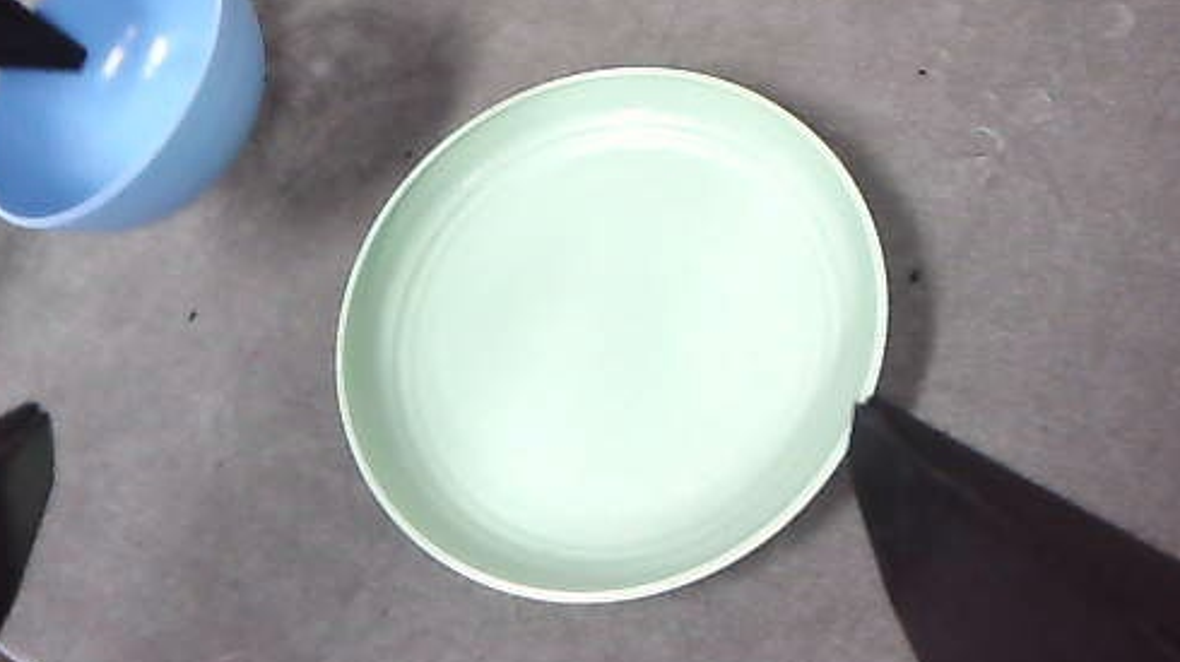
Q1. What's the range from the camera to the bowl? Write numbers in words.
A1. fifty centimetres

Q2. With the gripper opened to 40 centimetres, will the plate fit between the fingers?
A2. yes

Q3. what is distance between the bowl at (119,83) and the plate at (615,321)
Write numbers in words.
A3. twenty-six centimetres

